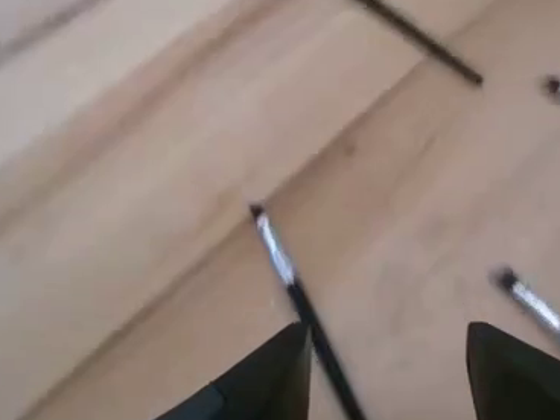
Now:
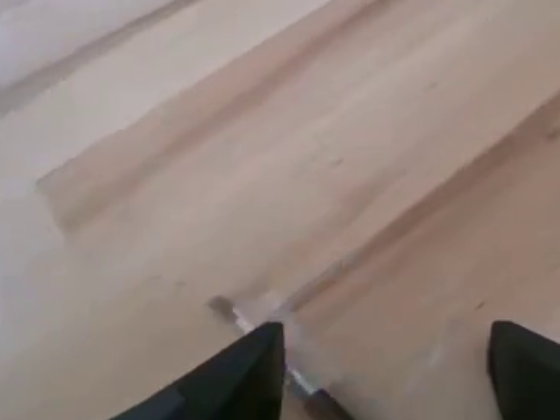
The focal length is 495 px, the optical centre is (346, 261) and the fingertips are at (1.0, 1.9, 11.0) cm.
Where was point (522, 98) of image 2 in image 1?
[332, 122]
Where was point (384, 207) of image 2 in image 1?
[237, 211]
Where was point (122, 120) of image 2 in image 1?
[26, 137]
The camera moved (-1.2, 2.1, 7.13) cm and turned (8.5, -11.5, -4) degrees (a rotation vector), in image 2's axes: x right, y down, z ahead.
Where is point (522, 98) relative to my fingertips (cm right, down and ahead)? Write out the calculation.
Match in image 1: (332, 122)
Lens distortion: small
With the camera's turn undone = (332, 122) rotated by (-8.5, 11.5, 4) degrees = (438, 200)
Shift in y = 200 - 98 = 102 px
Pixels from centre = 200 - 261 = -61 px
Depth = (focal length * move down - pixels from centre * move ahead) / shift = (495 * 2.1 - (-61) * 7.13) / 102 = (1039.5 - (-434.93)) / 102 = 1474.43 / 102 = 14.5 cm
Right of the camera = (x - centre x) * depth / focal length = (522 - 346) * 14.5 / 495 = 5.2 cm
Down from the camera = (y - centre y) * depth / focal length = (98 - 261) * 14.5 / 495 = -4.8 cm
From the fingertips = (right, down, depth) - fingertips = (5.2, -4.8, 14.5) - (1.0, 1.9, 11.0) = (4.2, -6.7, 3.5) cm
Between the fingers? no
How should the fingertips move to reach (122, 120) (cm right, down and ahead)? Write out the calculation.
Match in image 1: (26, 137)
Lens distortion: small
With the camera's turn undone = (26, 137) rotated by (-8.5, 11.5, 4) degrees = (164, 205)
Shift in y = 205 - 120 = 85 px
Pixels from centre = 205 - 261 = -56 px
Depth = (focal length * move down - pixels from centre * move ahead) / shift = (495 * 2.1 - (-56) * 7.13) / 85 = (1039.5 - (-399.28)) / 85 = 1438.78 / 85 = 16.9 cm
Right of the camera = (x - centre x) * depth / focal length = (122 - 346) * 16.9 / 495 = -7.6 cm
Down from the camera = (y - centre y) * depth / focal length = (120 - 261) * 16.9 / 495 = -4.8 cm
From the fingertips = (right, down, depth) - fingertips = (-7.6, -4.8, 16.9) - (1.0, 1.9, 11.0) = (-8.6, -6.7, 5.9) cm
Between the fingers? no
